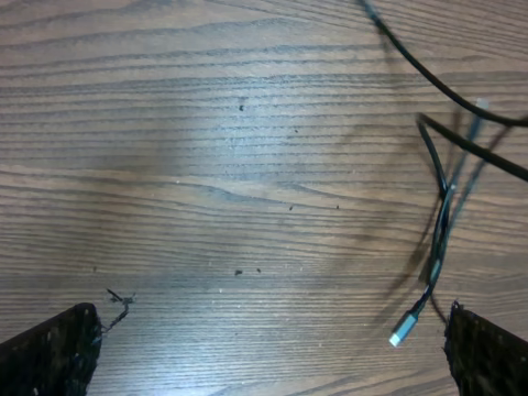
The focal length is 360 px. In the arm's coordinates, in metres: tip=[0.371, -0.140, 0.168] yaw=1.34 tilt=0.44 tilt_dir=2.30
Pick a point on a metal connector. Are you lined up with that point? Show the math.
Metal connector: at (407, 322)
Spot straight below the gripper: (214, 221)
Gap right in the picture ≈ 0.169 m
Gap up in the picture ≈ -0.097 m
Picture right, in the arm's axes = (cos(yaw), sin(yaw)) = (cos(1.34), sin(1.34)) = (0.229, 0.973)
Picture up, in the arm's axes = (-sin(yaw), cos(yaw)) = (-0.973, 0.229)
Move = gap right · picture right + gap up · picture up = 0.169 · (0.229, 0.973) + (-0.097) · (-0.973, 0.229) = (0.133, 0.142) m
Target = tip + move = (0.371, -0.140) + (0.133, 0.142) = (0.504, 0.002) m
Distance to move = √(0.133² + 0.142²) = 0.195 m
Lined up (within 0.02 m)? 0.195 ≥ 0.02, so no
